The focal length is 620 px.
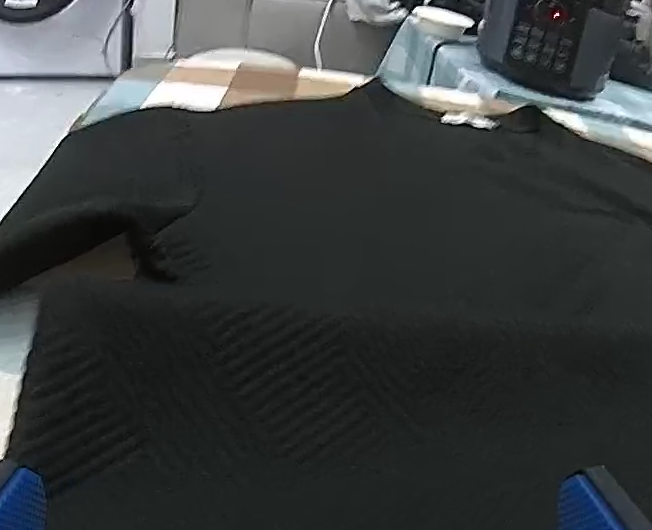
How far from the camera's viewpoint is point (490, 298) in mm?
433

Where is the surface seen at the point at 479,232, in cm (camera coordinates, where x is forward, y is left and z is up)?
(51.2, -13.0, 2.8)

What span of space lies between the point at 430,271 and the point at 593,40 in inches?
39.86

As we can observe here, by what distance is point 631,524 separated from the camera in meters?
0.10

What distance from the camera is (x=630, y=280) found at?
19.64 inches

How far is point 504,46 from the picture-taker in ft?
4.00

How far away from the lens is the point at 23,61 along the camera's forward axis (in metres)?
2.08

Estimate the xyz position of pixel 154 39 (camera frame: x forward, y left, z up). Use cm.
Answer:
(195.2, 57.8, 77.9)

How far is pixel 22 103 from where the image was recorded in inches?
81.62

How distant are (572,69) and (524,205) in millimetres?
820

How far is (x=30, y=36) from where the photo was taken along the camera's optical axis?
2.03 meters

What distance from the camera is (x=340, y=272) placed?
16.73 inches

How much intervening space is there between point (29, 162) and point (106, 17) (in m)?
0.68

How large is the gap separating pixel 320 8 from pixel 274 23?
0.513 feet

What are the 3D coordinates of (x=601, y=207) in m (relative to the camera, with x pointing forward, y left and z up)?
(0.606, -0.293, 0.064)

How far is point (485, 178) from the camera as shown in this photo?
23.69 inches
